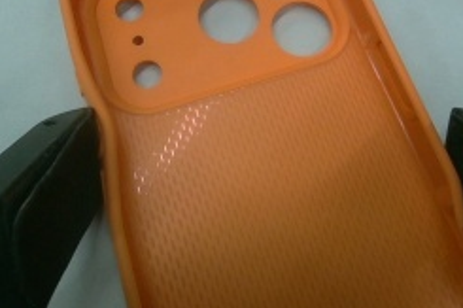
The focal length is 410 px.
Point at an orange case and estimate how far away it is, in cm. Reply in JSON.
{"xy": [284, 201], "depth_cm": 8.9}
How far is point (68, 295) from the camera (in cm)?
8.8
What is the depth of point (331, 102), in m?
0.096
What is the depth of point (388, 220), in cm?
8.7
